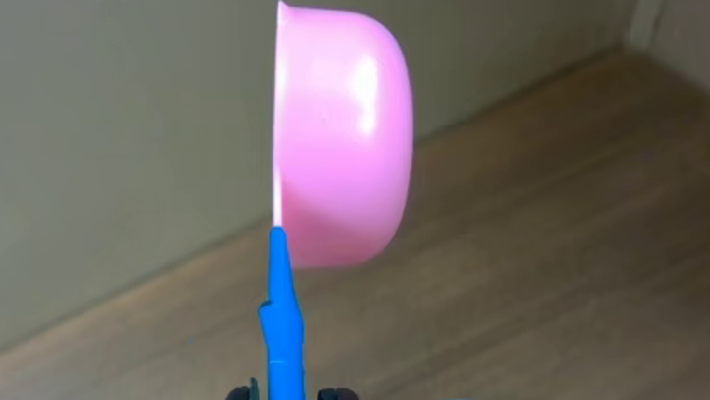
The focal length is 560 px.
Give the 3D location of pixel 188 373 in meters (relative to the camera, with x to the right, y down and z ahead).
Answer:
(-0.163, 0.169, 0.523)

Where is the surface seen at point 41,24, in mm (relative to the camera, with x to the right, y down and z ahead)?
(-232, -130, 389)

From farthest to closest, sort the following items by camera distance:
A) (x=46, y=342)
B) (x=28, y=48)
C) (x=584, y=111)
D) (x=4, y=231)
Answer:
(x=584, y=111), (x=46, y=342), (x=4, y=231), (x=28, y=48)

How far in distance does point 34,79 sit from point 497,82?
0.491m

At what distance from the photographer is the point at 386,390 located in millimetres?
487

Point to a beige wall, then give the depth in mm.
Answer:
[12, 110], 418 mm

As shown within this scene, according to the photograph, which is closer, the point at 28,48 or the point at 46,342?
the point at 28,48

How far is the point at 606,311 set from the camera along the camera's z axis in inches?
19.83

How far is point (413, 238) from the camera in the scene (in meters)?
0.583

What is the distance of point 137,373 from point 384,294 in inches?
10.22

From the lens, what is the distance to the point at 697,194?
565mm

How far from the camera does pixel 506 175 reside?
0.616 m

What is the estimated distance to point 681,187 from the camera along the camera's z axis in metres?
0.572

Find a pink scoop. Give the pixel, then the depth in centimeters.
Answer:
[343, 137], 13.4 centimeters

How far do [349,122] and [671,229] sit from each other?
0.507 m

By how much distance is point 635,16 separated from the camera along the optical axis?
0.685 meters

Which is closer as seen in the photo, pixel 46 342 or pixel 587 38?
pixel 46 342

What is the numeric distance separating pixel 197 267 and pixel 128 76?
238 mm

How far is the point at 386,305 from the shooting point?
540mm
